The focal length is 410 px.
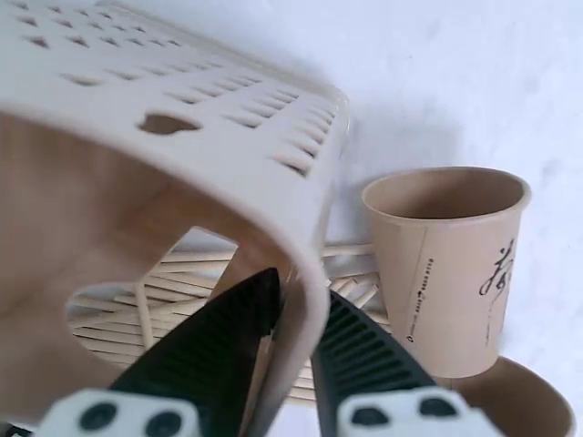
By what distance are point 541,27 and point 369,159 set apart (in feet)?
0.362

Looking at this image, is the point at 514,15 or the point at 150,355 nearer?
the point at 150,355

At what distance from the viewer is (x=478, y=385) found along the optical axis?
0.241m

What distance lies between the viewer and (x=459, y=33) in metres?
0.218

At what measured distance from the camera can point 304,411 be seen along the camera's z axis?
0.268 metres

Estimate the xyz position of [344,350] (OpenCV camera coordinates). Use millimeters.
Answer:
(13, 32, 96)

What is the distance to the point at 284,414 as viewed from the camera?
270 millimetres

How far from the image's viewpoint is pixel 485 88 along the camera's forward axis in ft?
0.733

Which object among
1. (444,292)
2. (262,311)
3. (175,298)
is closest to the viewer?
(262,311)

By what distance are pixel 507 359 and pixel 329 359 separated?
0.619ft

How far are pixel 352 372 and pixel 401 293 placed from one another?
10.5 cm

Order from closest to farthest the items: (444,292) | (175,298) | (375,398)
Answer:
(375,398), (444,292), (175,298)

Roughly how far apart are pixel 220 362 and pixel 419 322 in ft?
0.399

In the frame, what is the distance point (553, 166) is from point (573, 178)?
0.046ft

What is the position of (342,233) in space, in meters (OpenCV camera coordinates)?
(0.033, 0.013, 0.244)

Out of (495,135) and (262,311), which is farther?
(495,135)

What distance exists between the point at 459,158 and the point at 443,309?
95mm

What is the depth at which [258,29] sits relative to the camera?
222mm

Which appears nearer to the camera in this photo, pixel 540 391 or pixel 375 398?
pixel 375 398

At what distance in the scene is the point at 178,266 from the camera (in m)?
0.248

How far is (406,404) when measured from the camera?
0.075 m

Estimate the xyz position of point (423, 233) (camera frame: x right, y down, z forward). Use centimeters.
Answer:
(5.4, 0.8, 16.4)

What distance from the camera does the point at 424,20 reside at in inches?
8.55
